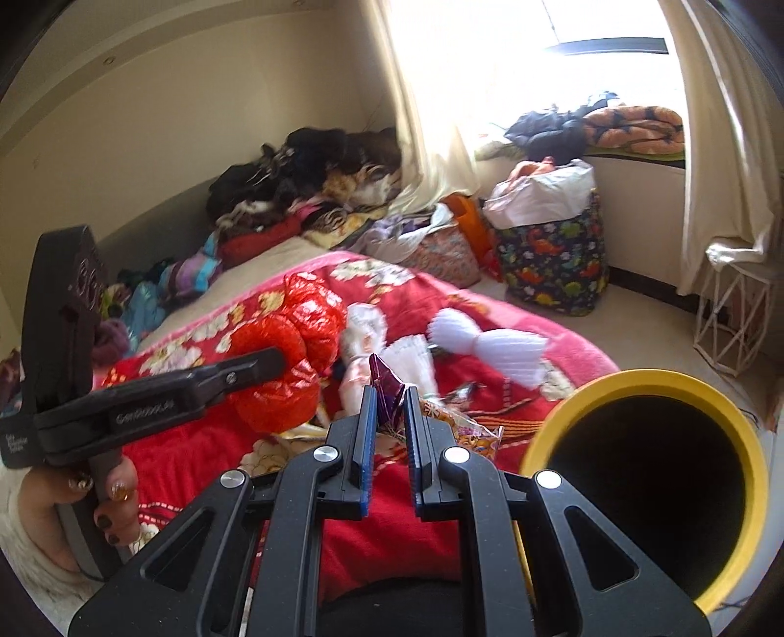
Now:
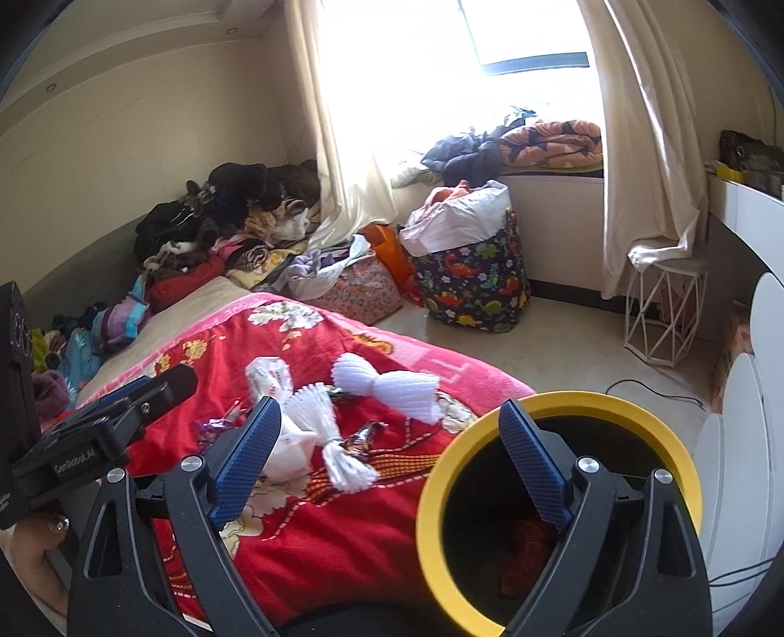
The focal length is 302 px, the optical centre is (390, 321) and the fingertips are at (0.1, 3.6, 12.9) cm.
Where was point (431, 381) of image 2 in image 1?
[539, 342]
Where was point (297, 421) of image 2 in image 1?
[393, 374]
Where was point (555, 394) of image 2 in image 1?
[657, 372]
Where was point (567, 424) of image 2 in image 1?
[658, 407]
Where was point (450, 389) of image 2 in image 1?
[549, 356]
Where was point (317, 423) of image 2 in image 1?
[414, 378]
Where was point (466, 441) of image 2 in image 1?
[572, 406]
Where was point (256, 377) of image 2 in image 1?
[350, 324]
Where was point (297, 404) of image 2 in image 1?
[393, 356]
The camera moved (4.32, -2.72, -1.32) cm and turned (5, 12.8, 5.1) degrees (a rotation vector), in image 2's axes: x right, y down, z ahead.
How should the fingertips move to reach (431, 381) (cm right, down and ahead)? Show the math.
In image 1: (539, 342)
Lens distortion: too large to triangulate
Depth ≈ 30.8 cm
Right of the camera = (x − centre x) × depth ÷ focal length = (431 − 390) × 30.8 ÷ 302 = 4.2 cm
Down from the camera = (y − centre y) × depth ÷ focal length = (381 − 321) × 30.8 ÷ 302 = 6.1 cm
From the fingertips = (right, down, depth) − fingertips = (4.2, 6.1, 30.8) − (0.1, 3.6, 12.9) = (4.1, 2.5, 17.9) cm
Between the fingers? no
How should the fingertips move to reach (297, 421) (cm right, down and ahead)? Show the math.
In image 1: (393, 374)
Lens distortion: too large to triangulate
Depth ≈ 31.1 cm
Right of the camera ≈ -10.3 cm
Down from the camera ≈ 11.1 cm
From the fingertips = (right, down, depth) − fingertips = (-10.3, 11.1, 31.1) − (0.1, 3.6, 12.9) = (-10.4, 7.5, 18.2) cm
Between the fingers? no
